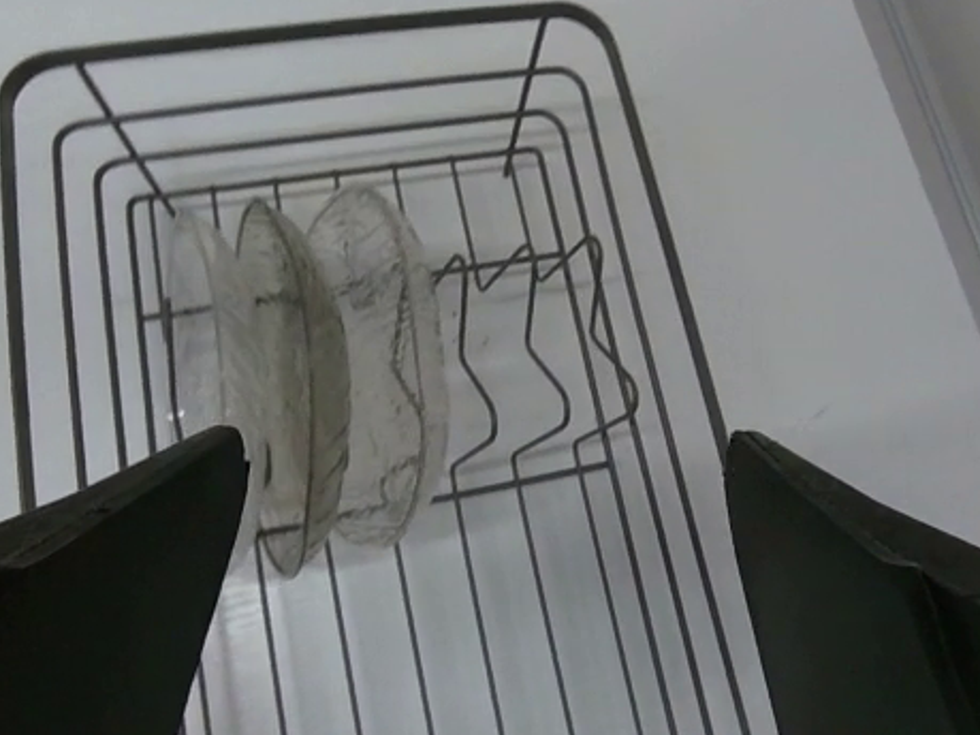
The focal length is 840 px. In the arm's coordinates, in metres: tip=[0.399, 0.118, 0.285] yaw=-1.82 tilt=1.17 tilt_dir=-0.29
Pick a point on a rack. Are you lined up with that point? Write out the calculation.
Rack: pixel (511, 684)
Where the gripper would land if it went straight down: (451, 545)
Error right in the picture ≈ 0.029 m
Error up in the picture ≈ -0.063 m
Picture right, in the arm's axes = (cos(yaw), sin(yaw)) = (cos(-1.82), sin(-1.82)) = (-0.247, -0.969)
Picture up, in the arm's axes = (-sin(yaw), cos(yaw)) = (0.969, -0.247)
Move = error right × picture right + error up × picture up = 0.029 × (-0.247, -0.969) + (-0.063) × (0.969, -0.247) = (-0.068, -0.013) m
New position = tip + move = (0.399, 0.118) + (-0.068, -0.013) = (0.331, 0.105) m
Distance to move = √((-0.068)² + (-0.013)²) = 0.069 m
Lined up (within 0.02 m)? 0.069 ≥ 0.02, so no
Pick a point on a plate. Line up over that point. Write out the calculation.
Plate: pixel (297, 321)
Where the gripper would land if it went straight down: (451, 545)
Error right in the picture ≈ -0.058 m
Error up in the picture ≈ 0.066 m
Picture right, in the arm's axes = (cos(yaw), sin(yaw)) = (cos(-1.82), sin(-1.82)) = (-0.247, -0.969)
Picture up, in the arm's axes = (-sin(yaw), cos(yaw)) = (0.969, -0.247)
Move = error right × picture right + error up × picture up = -0.058 × (-0.247, -0.969) + 0.066 × (0.969, -0.247) = (0.078, 0.040) m
New position = tip + move = (0.399, 0.118) + (0.078, 0.040) = (0.477, 0.158) m
Distance to move = √(0.078² + 0.040²) = 0.088 m
Already lined up (within 0.02 m)? 0.088 ≥ 0.02, so no
